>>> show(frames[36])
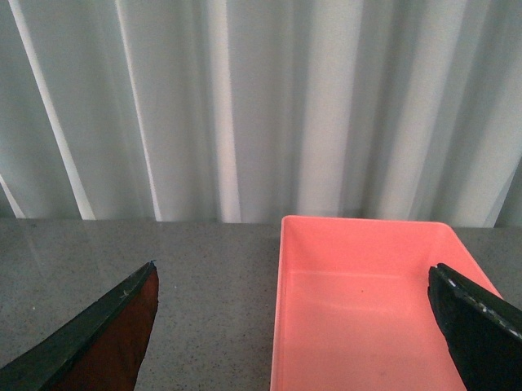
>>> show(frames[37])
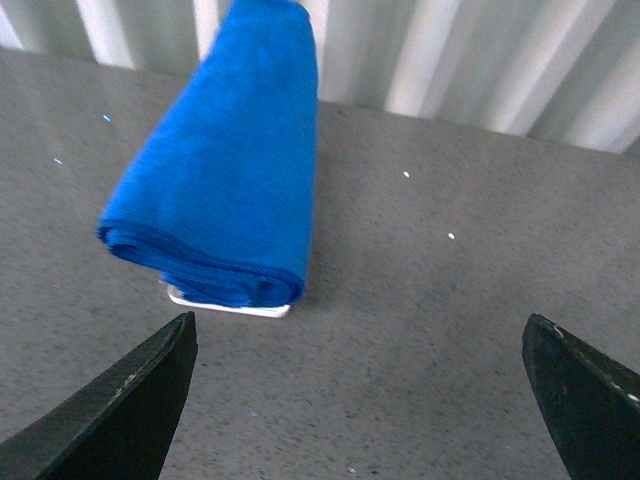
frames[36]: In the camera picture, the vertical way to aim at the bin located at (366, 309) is down.
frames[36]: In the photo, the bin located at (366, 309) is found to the right of the gripper.
